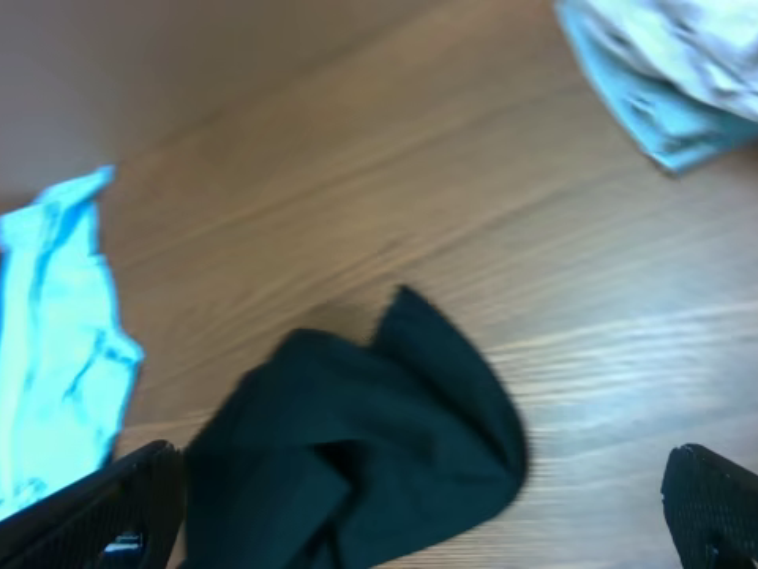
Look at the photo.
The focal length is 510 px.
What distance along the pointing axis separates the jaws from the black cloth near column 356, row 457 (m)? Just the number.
0.269

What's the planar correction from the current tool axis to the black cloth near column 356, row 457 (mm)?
60 left, then 252 down

